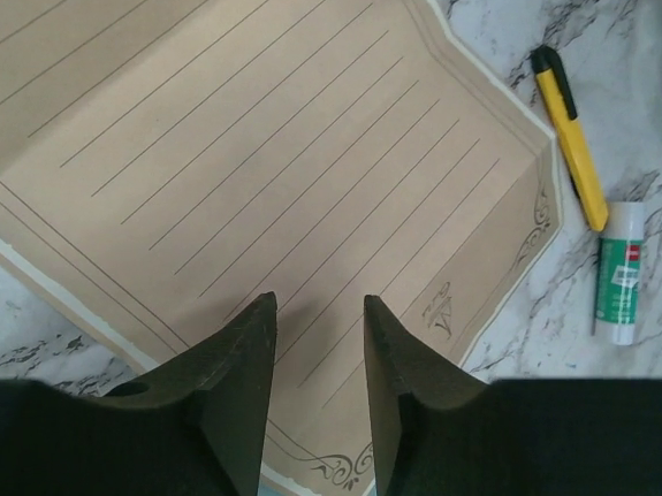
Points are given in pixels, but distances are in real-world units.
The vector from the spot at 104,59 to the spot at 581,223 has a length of 24.4cm.
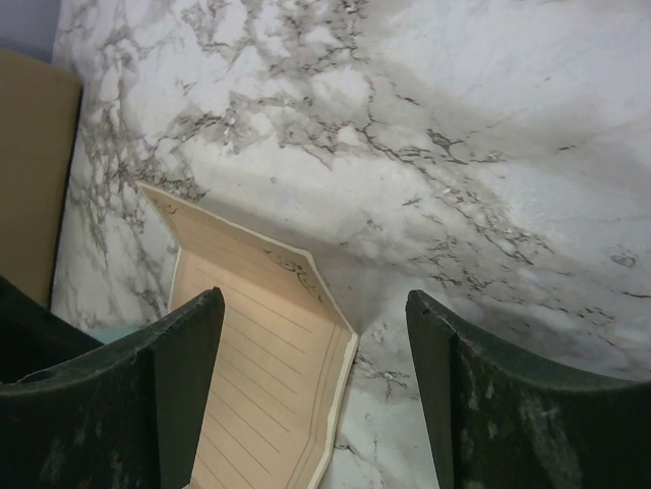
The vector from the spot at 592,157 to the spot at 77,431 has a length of 16.1cm.
